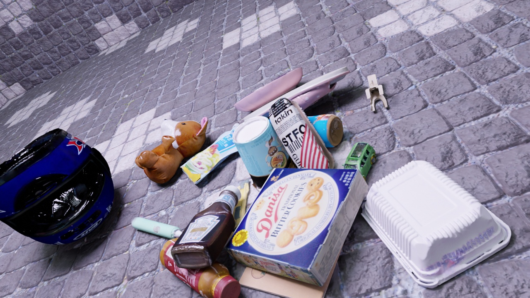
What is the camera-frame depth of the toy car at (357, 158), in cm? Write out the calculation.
Opposite edges: (363, 142), (350, 169)
Physical size parallel to the image plane ≈ 5.3 cm
Size in the image = √((363 − 350)² + (169 − 142)²) = 30 px
Focal length ≈ 380 px
Distance = focal length × physical size ÷ size in the image = 380 × 5.3 ÷ 30 = 67.1 cm
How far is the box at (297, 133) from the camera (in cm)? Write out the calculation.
Opposite edges: (278, 99), (320, 168)
Physical size parallel to the image plane ≈ 15.1 cm
Size in the image = √((320 − 278)² + (168 − 99)²) = 81 px
Distance = focal length × physical size ÷ size in the image = 380 × 15.1 ÷ 81 = 70.8 cm
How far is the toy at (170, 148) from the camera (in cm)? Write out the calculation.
Opposite edges: (146, 176), (206, 117)
Physical size parallel to the image plane ≈ 21.1 cm
Size in the image = √((206 − 146)² + (176 − 117)²) = 84 px
Distance = focal length × physical size ÷ size in the image = 380 × 21.1 ÷ 84 = 95.5 cm
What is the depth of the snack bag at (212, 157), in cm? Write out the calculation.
Opposite edges: (182, 169), (237, 124)
Physical size parallel to the image plane ≈ 17.1 cm
Size in the image = √((237 − 182)² + (169 − 124)²) = 71 px
Distance = focal length × physical size ÷ size in the image = 380 × 17.1 ÷ 71 = 91.5 cm
